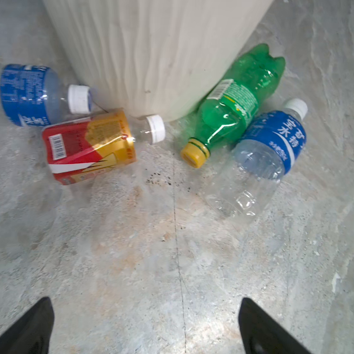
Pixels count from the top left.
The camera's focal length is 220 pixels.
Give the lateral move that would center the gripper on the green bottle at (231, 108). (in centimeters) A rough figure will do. 10 cm right
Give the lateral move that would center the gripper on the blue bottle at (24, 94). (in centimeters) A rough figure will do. 12 cm left
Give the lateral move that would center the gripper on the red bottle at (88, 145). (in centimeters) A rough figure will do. 6 cm left
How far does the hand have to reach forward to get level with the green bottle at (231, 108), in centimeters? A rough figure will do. 19 cm
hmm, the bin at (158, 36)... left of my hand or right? Right
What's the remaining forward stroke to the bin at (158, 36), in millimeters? 120 mm
